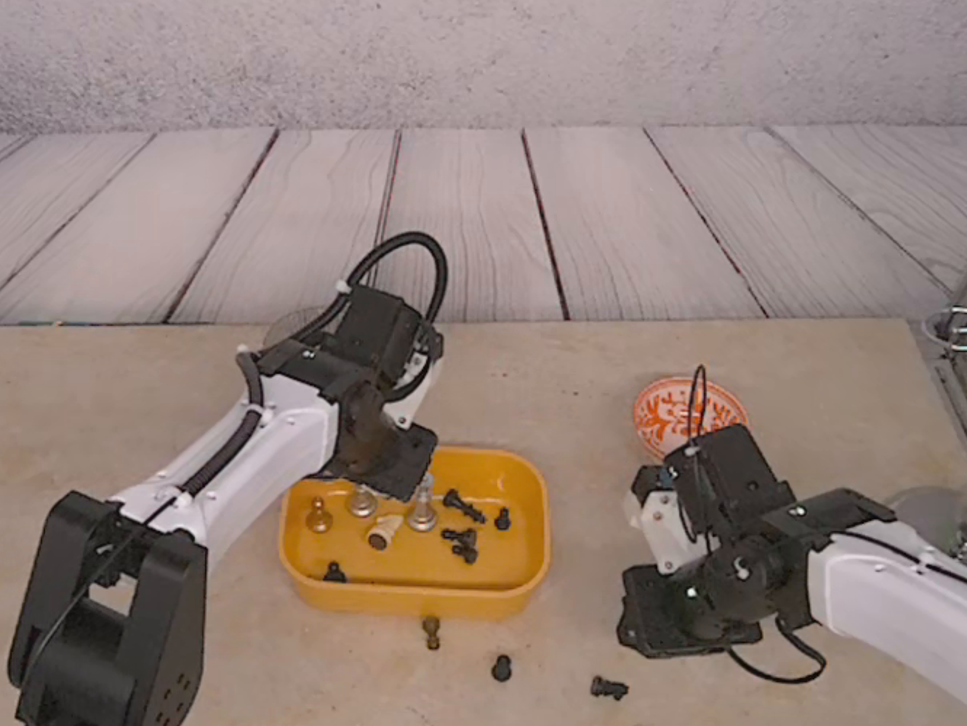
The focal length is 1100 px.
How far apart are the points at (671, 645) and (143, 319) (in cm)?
72.6
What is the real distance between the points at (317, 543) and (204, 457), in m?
0.408
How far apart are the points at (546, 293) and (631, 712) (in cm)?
49.0
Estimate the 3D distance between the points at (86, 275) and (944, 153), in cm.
90.6
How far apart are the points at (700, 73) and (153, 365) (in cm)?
65.0
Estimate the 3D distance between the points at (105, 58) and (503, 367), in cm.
51.6
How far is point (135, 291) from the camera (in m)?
1.238
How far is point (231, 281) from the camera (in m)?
1.220
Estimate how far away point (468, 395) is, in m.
1.198
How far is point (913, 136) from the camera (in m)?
1.091
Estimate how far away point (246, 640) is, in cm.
99.5
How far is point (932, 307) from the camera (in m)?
1.253
